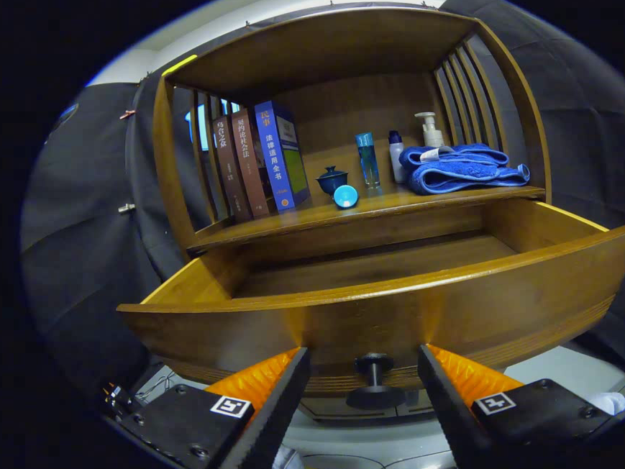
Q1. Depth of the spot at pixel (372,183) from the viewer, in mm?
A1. Its depth is about 490mm.

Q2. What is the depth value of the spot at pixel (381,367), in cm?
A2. Approximately 12.2cm.

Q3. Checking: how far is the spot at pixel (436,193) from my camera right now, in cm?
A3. Around 27.2cm.

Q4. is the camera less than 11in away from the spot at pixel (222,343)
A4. Yes

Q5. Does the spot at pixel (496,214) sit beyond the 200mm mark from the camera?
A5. Yes

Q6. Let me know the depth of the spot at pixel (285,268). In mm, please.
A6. Somewhere near 445mm.

